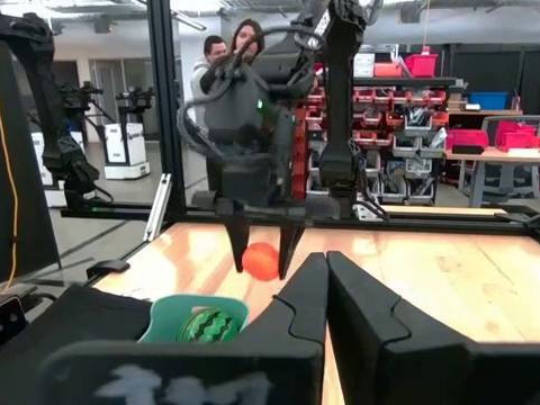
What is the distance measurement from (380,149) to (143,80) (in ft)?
11.71

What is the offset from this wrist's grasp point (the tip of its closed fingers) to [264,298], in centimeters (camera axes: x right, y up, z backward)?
(-2.2, -10.9, -37.8)

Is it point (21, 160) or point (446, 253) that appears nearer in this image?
point (446, 253)

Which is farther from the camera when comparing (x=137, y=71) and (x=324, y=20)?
(x=137, y=71)

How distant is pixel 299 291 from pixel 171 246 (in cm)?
62.0

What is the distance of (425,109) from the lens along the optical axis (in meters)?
2.06

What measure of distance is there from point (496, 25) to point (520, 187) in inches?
95.22

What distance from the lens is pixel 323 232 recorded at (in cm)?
72.4

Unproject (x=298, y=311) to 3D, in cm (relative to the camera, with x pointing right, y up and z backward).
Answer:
(0.5, -2.0, -6.7)

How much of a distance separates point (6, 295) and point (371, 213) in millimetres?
607

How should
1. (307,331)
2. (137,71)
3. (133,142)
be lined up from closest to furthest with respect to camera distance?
1. (307,331)
2. (133,142)
3. (137,71)

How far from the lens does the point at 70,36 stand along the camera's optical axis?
15.251 feet

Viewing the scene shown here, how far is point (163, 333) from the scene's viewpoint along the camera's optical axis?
0.38 metres

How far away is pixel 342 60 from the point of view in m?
0.65

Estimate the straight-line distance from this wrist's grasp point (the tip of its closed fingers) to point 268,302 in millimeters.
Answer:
388

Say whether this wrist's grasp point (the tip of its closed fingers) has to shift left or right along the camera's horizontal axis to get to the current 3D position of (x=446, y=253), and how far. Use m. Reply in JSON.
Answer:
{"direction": "right", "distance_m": 0.285}

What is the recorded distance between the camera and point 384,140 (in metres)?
2.17

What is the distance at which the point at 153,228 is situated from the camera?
711mm

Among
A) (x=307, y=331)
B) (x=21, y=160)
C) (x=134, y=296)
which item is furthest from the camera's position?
(x=21, y=160)

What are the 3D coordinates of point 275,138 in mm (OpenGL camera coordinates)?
(6, 68, -391)

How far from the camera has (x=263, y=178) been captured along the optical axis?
38.1cm

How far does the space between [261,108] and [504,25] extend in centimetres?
501.0

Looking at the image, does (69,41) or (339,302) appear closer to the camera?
(339,302)

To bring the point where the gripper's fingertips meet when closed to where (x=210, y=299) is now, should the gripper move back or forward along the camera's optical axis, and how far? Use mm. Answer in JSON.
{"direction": "forward", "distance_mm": 269}

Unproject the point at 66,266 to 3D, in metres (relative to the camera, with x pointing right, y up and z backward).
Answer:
(-1.324, -0.416, -2.432)

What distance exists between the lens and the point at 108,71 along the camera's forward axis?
4678mm

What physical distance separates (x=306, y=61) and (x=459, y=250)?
0.42 m
